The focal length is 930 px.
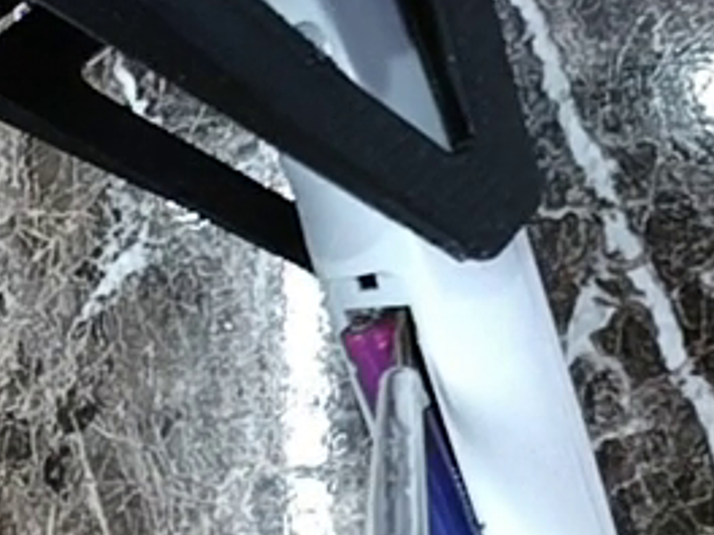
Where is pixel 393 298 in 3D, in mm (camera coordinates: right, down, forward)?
(6, 5, 143)

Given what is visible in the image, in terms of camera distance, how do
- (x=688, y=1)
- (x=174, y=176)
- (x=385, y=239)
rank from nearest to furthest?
(x=385, y=239)
(x=174, y=176)
(x=688, y=1)

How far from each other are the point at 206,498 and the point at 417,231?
0.12 meters

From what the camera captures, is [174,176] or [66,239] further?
[66,239]

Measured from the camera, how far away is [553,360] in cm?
13.7

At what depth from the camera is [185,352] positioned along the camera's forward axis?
0.23m

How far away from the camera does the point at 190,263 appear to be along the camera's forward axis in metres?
0.24

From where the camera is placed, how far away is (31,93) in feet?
0.49

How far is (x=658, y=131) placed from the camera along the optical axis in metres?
0.20

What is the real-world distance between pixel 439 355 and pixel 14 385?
15.8 centimetres

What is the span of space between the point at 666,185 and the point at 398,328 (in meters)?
0.09

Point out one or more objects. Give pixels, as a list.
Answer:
- clear plastic pick (398,482)

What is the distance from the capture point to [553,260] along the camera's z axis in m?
0.20

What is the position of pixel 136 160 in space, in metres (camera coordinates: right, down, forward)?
(-0.038, -0.018, 0.157)

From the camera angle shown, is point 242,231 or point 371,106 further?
point 242,231

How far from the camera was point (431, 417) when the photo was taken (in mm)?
142

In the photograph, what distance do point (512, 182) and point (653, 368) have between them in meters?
0.08

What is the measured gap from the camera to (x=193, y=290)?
0.23m
